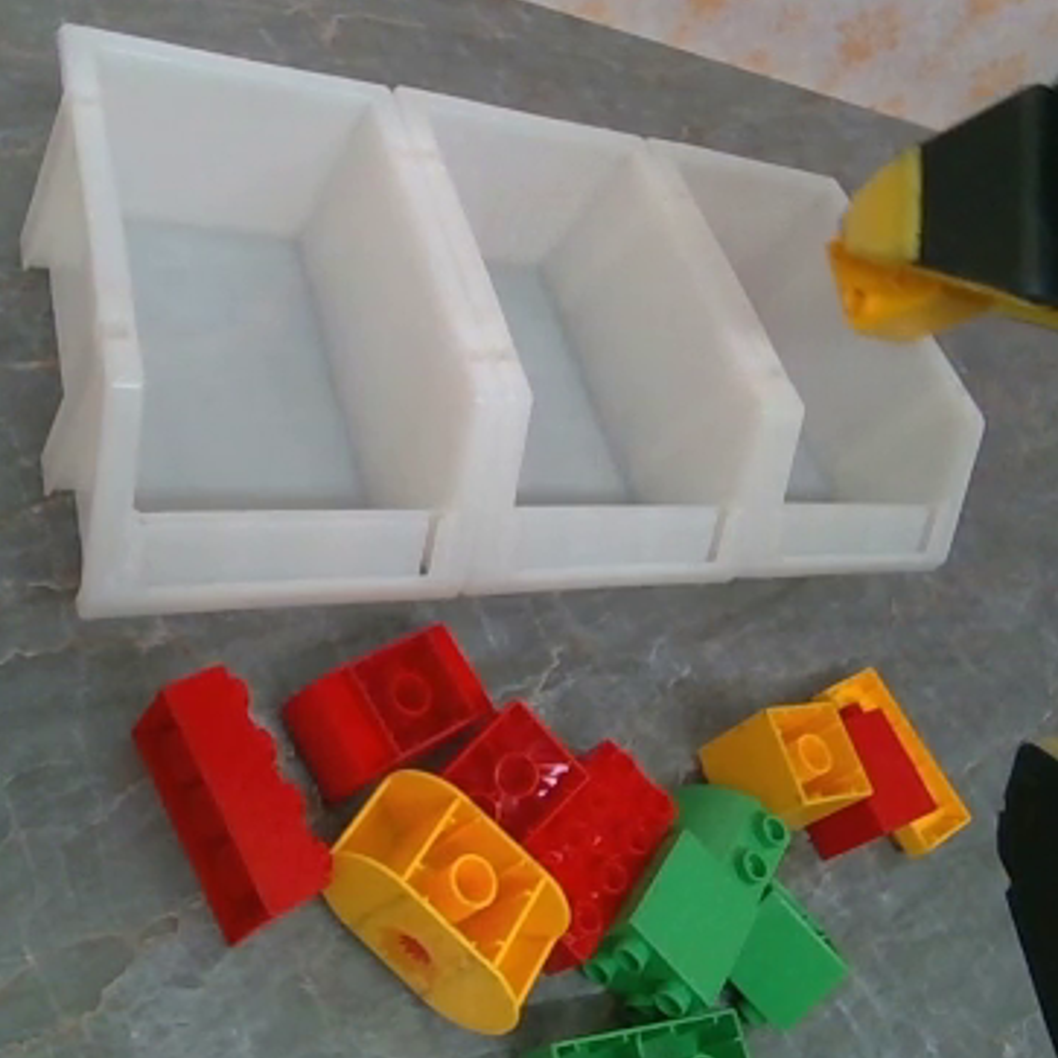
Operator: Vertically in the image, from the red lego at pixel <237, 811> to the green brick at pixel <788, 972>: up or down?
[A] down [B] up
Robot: A
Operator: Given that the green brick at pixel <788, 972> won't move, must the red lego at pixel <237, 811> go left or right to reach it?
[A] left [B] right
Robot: B
